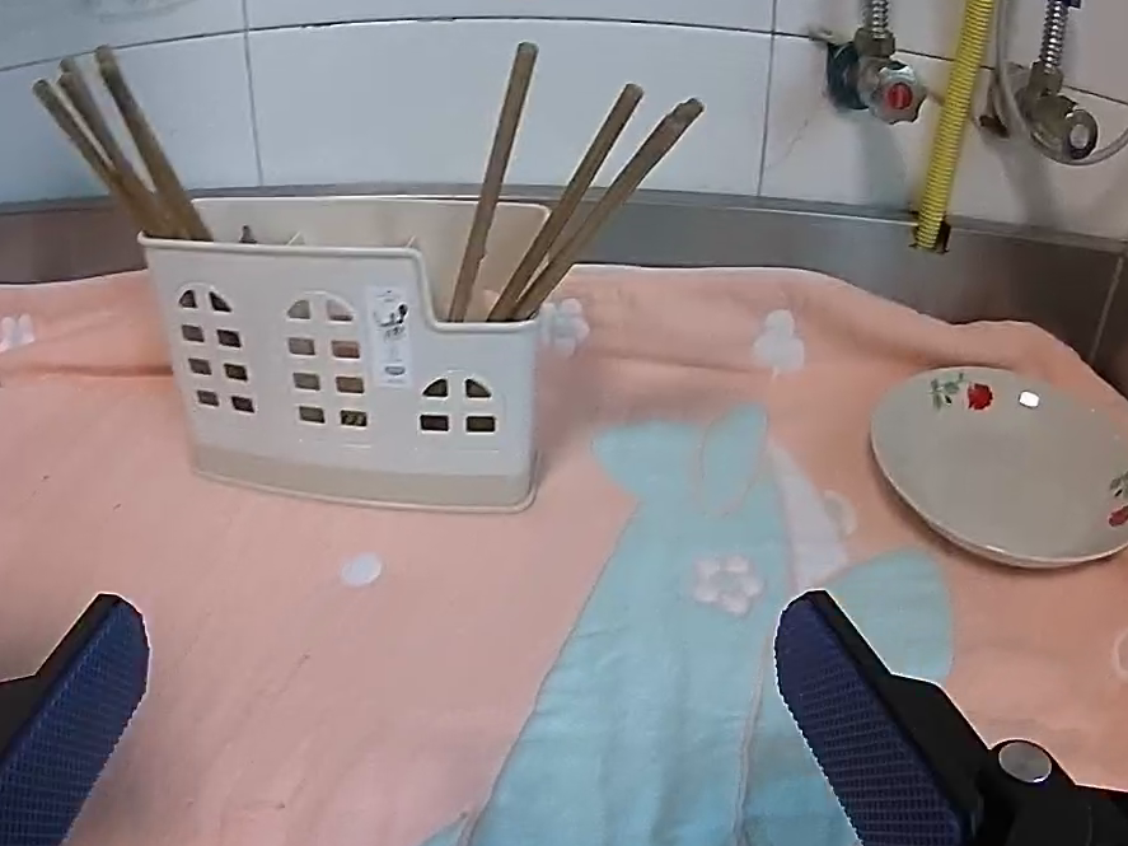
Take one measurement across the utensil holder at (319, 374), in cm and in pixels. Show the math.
Physical span: about 15.4 cm
Edges: (336, 499), (341, 199)
Span in pixels = sqrt((341 - 336)^2 + (499 - 199)^2) = 300 px
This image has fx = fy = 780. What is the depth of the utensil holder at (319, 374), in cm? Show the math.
Distance = focal length * physical span / span in pixels = 780 * 15.4 / 300 = 40.0 cm
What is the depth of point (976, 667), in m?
0.276
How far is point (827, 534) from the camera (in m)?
0.367
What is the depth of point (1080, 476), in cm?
35.2
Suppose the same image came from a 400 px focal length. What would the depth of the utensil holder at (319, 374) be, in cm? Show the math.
Distance = focal length * physical span / span in pixels = 400 * 15.4 / 300 = 20.5 cm
